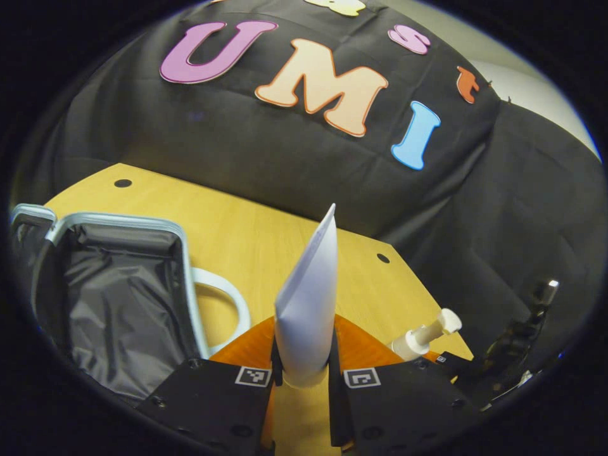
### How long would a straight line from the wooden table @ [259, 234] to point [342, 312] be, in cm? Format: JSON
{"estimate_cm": 25.9}

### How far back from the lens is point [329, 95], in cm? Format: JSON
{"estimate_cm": 41.3}

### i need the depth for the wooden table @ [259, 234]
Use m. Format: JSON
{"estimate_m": 0.450}

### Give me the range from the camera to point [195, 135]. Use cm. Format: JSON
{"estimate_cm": 43.1}

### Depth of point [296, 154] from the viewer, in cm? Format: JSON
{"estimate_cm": 51.0}

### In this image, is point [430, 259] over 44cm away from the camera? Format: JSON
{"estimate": true}

